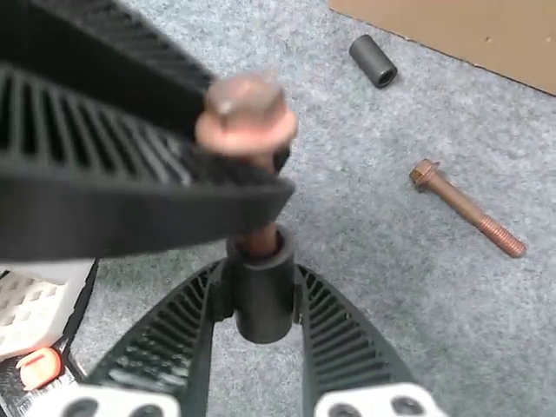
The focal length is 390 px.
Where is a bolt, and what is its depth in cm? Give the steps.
Location: (426, 177)
Edge pixels: (417, 164), (515, 257)
Apparent size = sqrt((515 - 417)^2 + (257 - 164)^2) = 135 px
Physical size ≈ 7.5 cm
Depth = focal length * physical size / apparent size = 390 * 7.5 / 135 = 21.7 cm
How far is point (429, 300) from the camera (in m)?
0.218
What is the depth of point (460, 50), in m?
0.270
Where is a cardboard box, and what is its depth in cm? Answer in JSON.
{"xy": [506, 36], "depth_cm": 24.4}
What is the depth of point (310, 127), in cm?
26.3
